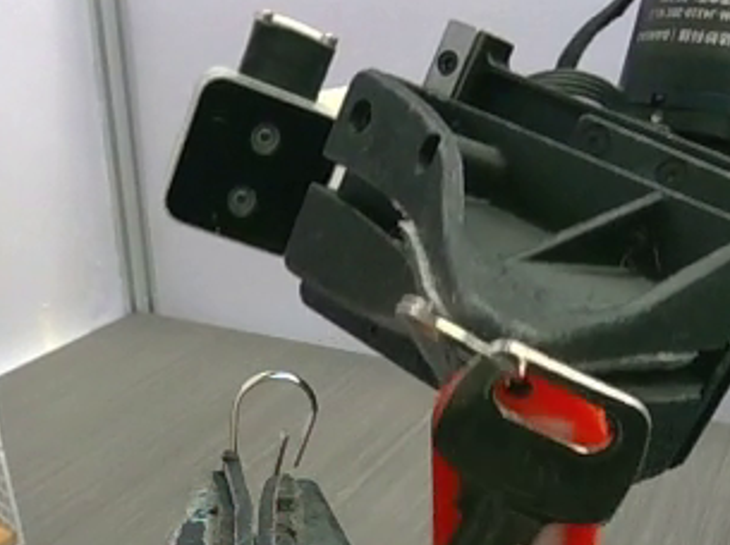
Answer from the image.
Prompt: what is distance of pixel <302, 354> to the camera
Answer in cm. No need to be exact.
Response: Around 93 cm

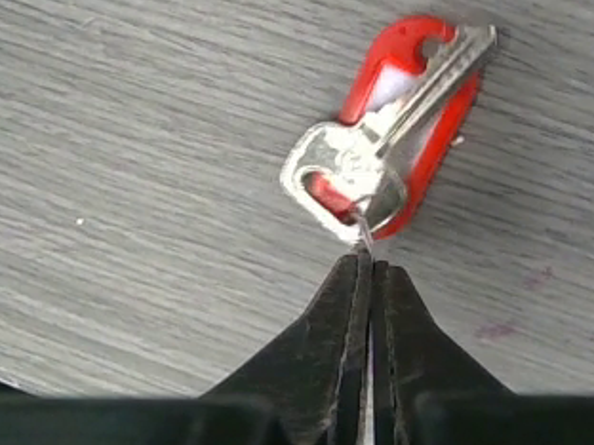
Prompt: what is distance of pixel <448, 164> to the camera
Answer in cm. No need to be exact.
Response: Around 15 cm

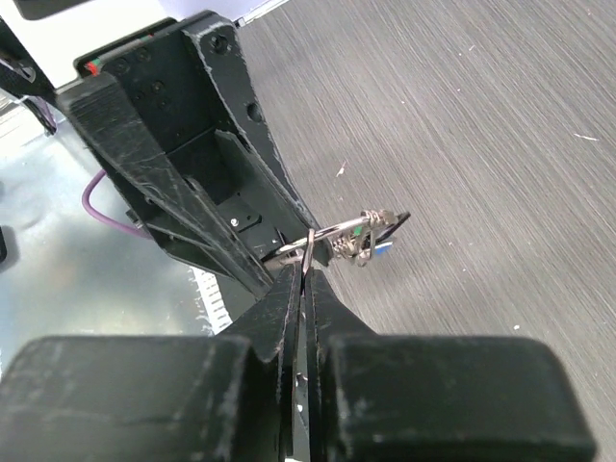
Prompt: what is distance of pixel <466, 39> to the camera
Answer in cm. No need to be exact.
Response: Around 51 cm

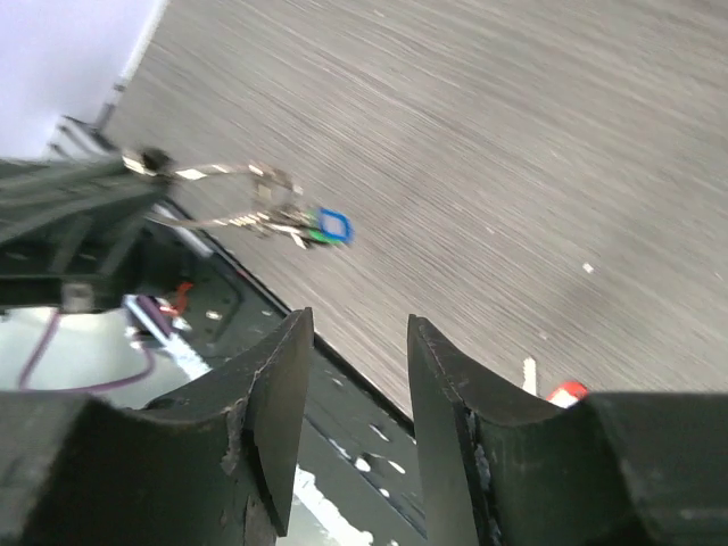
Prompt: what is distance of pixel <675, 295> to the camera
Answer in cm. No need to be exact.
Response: Around 32 cm

